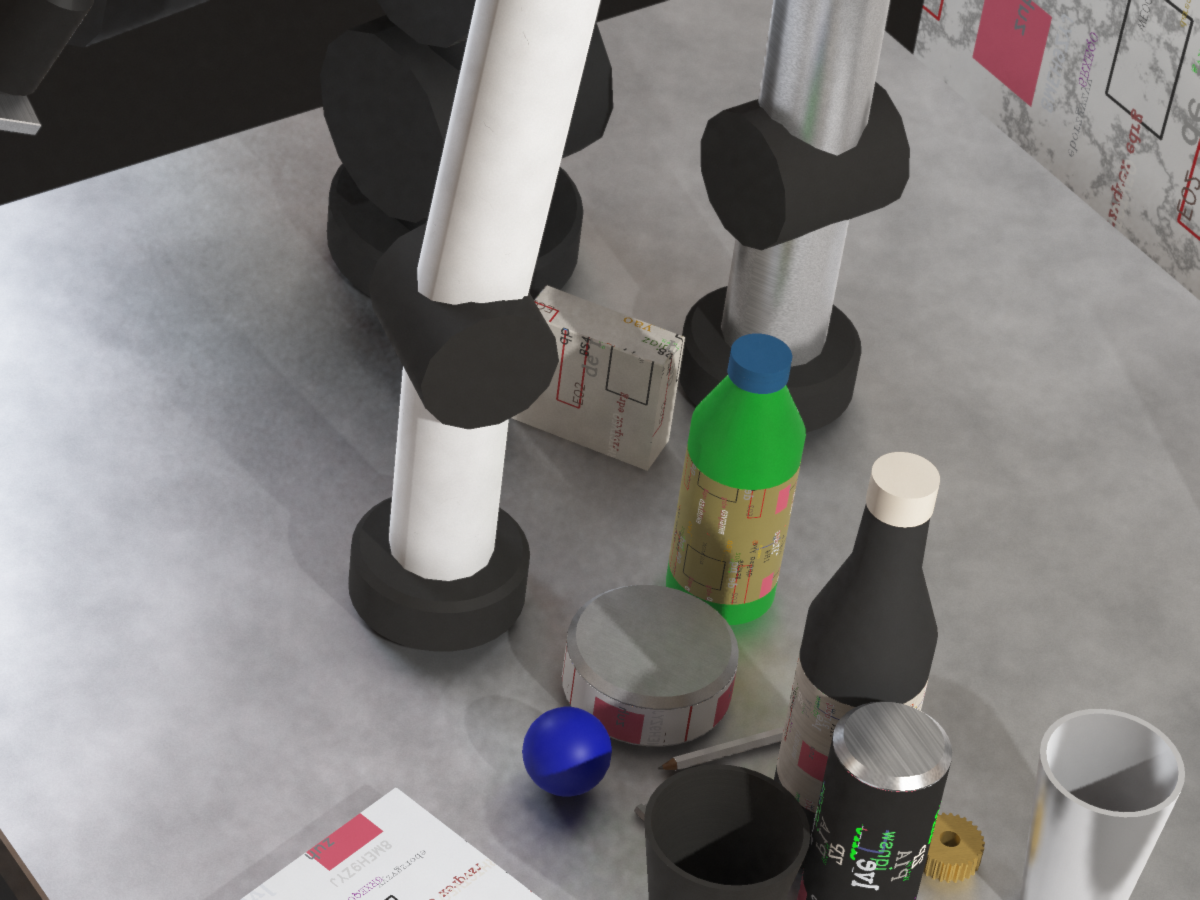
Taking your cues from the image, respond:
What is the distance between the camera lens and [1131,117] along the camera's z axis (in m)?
2.13

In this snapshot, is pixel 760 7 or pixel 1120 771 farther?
pixel 760 7

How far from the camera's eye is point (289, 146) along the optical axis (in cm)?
195.4

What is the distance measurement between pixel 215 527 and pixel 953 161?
0.55 metres

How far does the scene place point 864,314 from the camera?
1.89m

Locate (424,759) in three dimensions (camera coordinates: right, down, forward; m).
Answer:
(-0.085, 0.149, 1.604)

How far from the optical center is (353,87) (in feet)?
5.92

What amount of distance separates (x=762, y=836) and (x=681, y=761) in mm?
95

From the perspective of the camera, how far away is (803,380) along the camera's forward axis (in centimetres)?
178.9

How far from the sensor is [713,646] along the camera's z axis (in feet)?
5.35

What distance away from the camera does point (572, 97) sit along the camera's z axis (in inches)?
58.12

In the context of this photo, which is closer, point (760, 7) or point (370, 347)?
point (370, 347)

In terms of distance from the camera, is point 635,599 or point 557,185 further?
point 557,185

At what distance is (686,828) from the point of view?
1531mm

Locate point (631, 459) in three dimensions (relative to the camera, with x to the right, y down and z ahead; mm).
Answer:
(17, 5, 1774)

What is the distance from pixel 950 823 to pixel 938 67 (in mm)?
828

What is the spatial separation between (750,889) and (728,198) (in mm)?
422
